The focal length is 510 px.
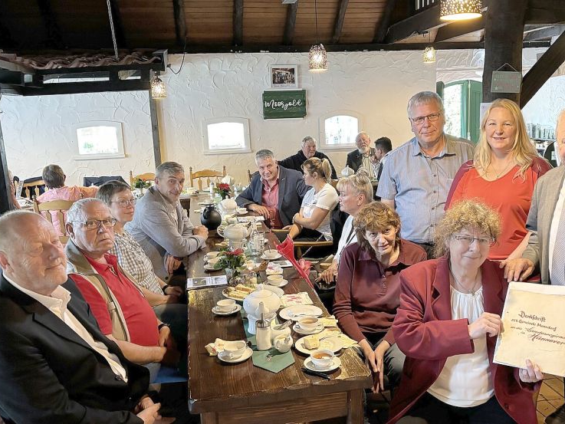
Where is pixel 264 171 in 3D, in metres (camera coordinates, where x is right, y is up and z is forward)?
(-0.18, 0.41, 5.24)

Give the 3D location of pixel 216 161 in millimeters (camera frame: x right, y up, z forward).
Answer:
(-1153, 892, 9161)

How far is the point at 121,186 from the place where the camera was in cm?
333

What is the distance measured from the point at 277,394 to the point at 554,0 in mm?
4971

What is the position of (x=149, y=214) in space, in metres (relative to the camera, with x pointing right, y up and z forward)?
(-0.99, -0.02, 3.91)

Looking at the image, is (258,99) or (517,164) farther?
(258,99)

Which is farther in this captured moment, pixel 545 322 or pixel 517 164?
pixel 517 164

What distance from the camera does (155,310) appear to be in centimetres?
326

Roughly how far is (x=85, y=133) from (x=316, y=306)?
7.81 m

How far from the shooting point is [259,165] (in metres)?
5.23

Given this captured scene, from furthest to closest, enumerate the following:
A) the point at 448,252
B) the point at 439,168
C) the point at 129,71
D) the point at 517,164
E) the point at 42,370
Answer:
the point at 129,71
the point at 439,168
the point at 517,164
the point at 448,252
the point at 42,370

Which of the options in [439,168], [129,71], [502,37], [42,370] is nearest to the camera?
[42,370]

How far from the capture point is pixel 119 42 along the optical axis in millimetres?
8621

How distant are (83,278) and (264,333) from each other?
901 mm

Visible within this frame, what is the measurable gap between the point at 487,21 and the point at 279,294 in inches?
142

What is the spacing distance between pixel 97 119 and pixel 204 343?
7573 millimetres

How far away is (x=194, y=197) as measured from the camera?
6.97m

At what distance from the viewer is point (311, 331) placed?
2.21 m

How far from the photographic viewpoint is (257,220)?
4.76 m

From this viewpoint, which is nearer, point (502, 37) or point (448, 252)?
point (448, 252)

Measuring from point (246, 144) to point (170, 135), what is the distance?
130 centimetres

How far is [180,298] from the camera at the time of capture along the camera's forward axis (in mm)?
3672

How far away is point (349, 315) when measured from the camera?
267 centimetres
